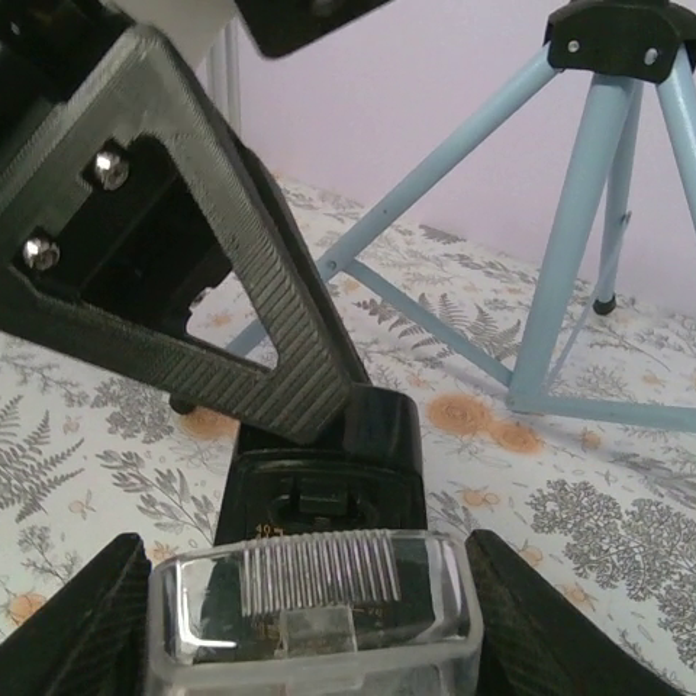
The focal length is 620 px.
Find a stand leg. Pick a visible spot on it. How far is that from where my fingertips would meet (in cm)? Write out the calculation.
Where the fingertips would meet: at (312, 575), depth ≈ 9.5 cm
Stand leg: at (611, 94), depth ≈ 27.4 cm
Forward = object depth - fingertip depth = 27.4 - 9.5 = 17.9 cm
Right of the fingertips ≈ 13.6 cm
Down from the fingertips ≈ -14.9 cm
Straight-line distance = √(forward² + right² + down²) = √(17.9² + 13.6² + (-14.9)²) = 27.0 cm
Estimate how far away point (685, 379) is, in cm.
47.6
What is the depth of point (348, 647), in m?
0.062
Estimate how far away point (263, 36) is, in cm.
15.6
